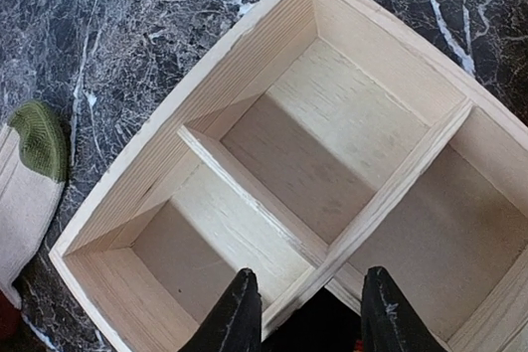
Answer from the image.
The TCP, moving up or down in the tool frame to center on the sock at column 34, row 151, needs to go 0.3 centimeters up.
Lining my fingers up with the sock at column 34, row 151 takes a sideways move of 17.1 centimeters left.
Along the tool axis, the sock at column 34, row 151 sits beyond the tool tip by 7.8 centimeters.
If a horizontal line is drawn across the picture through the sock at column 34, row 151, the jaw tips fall below it.
